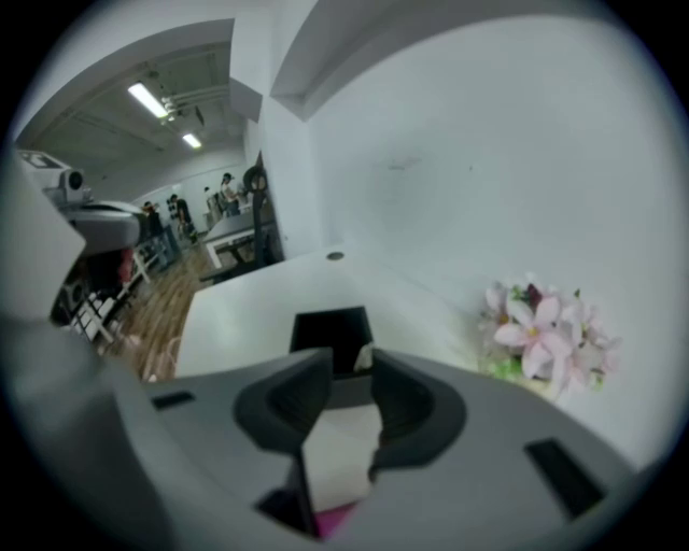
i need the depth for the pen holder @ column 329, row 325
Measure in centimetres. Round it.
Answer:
20 cm
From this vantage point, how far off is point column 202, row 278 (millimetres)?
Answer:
710 mm
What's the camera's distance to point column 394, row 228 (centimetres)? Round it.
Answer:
42 cm
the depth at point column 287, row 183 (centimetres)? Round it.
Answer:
71 cm
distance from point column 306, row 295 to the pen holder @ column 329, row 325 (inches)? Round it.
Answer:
9 in
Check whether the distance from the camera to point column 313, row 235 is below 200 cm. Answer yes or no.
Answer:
yes
